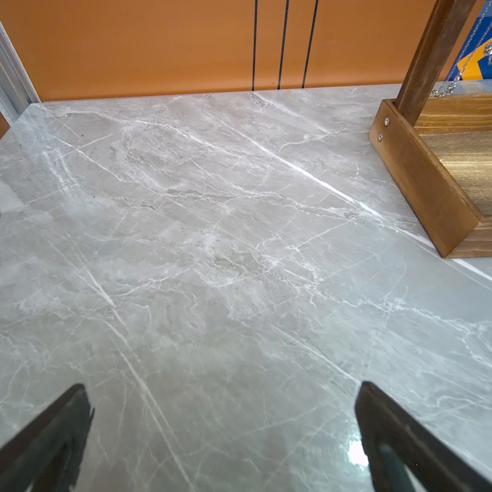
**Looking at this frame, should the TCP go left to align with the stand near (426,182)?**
No

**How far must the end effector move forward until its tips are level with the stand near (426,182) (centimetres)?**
Approx. 14.6 centimetres.

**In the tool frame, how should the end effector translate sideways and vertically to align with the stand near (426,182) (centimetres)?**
Right 15.6 centimetres, up 3.0 centimetres.

